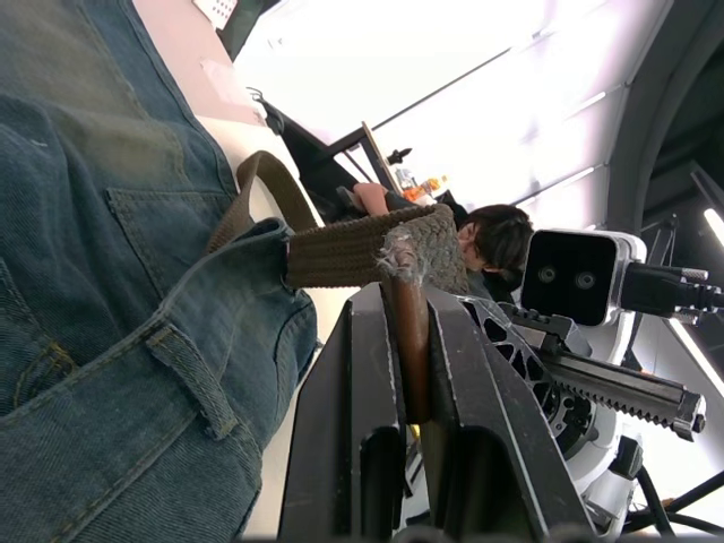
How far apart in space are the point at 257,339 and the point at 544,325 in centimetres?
16.9

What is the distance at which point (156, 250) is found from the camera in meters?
0.254

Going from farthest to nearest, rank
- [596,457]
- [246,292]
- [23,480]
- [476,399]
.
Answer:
1. [246,292]
2. [596,457]
3. [23,480]
4. [476,399]

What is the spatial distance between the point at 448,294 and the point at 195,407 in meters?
0.154

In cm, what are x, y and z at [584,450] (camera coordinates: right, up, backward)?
(9.4, -7.6, -18.3)

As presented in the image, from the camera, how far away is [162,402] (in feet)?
0.612

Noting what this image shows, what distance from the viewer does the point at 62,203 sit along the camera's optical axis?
0.667ft

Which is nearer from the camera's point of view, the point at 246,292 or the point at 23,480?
the point at 23,480

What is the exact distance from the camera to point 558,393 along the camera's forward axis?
0.529 ft

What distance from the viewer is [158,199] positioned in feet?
0.917

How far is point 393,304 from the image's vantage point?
80 millimetres

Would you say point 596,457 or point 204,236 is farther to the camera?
point 204,236

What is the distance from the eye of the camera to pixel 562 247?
205 mm

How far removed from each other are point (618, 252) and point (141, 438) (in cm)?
20.8

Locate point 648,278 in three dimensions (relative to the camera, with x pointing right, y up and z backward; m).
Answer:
(0.121, -0.005, -0.185)

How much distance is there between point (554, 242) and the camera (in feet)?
0.682

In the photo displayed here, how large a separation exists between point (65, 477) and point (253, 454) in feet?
0.293

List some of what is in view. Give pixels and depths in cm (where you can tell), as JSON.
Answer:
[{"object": "person", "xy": [498, 241]}, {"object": "braided belt", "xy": [405, 329], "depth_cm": 7.6}]
